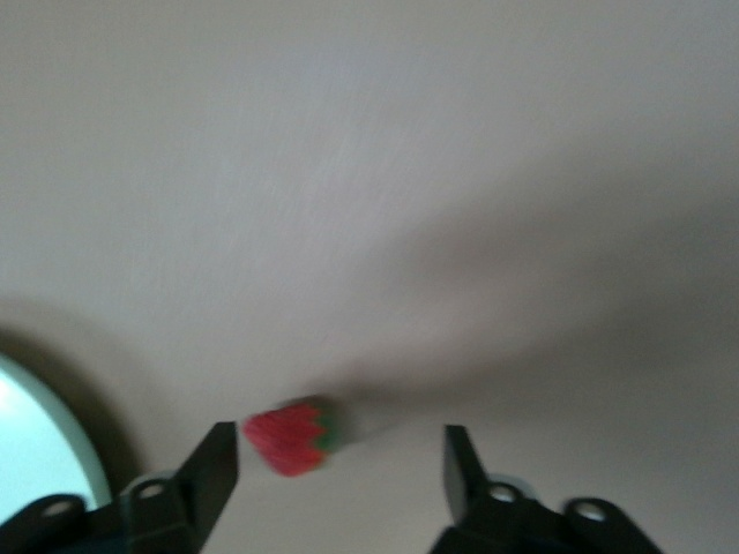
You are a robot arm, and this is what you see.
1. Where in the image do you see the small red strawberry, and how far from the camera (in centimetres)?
(289, 438), 18.0 cm
